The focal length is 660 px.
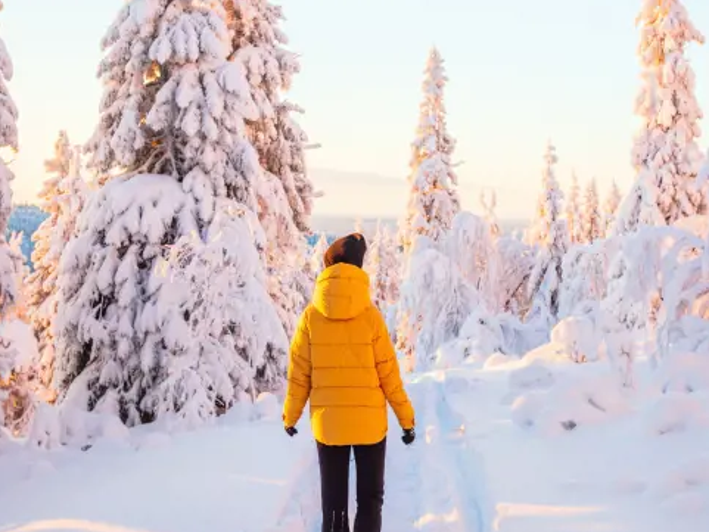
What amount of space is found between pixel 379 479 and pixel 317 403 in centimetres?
71

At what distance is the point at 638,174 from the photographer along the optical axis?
20.2 meters

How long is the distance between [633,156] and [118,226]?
15.6m

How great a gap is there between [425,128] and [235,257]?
1728 cm

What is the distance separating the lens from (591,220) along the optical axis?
5669cm

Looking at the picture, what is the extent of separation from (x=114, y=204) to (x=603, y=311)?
32.0 ft

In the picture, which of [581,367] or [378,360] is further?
[581,367]

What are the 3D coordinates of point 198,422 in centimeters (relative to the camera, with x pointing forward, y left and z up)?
(1153, 267, -264)

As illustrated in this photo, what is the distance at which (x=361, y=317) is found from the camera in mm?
4753

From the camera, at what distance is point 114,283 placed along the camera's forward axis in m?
12.2

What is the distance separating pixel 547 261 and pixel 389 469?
85.6 ft

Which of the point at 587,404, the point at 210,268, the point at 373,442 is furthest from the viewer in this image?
the point at 210,268

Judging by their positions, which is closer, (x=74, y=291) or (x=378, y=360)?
(x=378, y=360)

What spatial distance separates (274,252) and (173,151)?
373 centimetres

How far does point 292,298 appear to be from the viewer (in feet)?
53.2

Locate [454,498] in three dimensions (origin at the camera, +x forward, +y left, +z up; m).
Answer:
(6.66, -0.97, -2.25)

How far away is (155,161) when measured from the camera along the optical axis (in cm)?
1306

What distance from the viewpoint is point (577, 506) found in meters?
5.79

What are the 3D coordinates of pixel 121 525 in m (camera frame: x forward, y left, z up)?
(6.10, 2.08, -2.29)

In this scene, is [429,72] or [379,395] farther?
[429,72]

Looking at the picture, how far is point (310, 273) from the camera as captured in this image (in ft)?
60.7

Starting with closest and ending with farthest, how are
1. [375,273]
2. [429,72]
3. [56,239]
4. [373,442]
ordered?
[373,442]
[56,239]
[429,72]
[375,273]

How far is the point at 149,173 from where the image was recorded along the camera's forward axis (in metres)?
12.8
